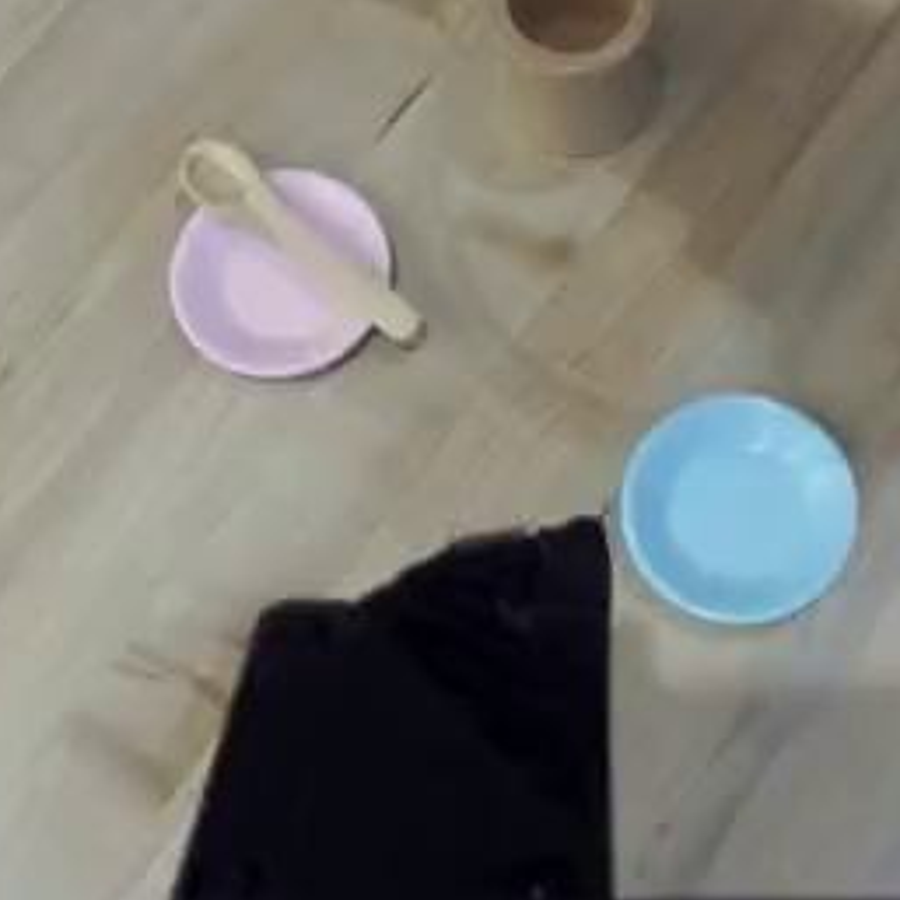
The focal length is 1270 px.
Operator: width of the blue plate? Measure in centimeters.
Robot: Around 7.9 centimeters across.
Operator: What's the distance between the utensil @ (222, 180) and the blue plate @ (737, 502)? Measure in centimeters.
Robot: Straight line: 21.9 centimeters.
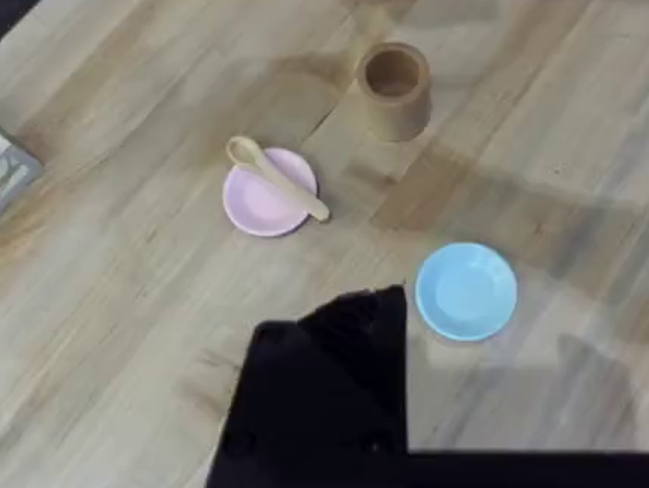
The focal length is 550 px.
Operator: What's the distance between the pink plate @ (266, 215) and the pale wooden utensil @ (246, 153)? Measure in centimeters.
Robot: Straight line: 5.6 centimeters.
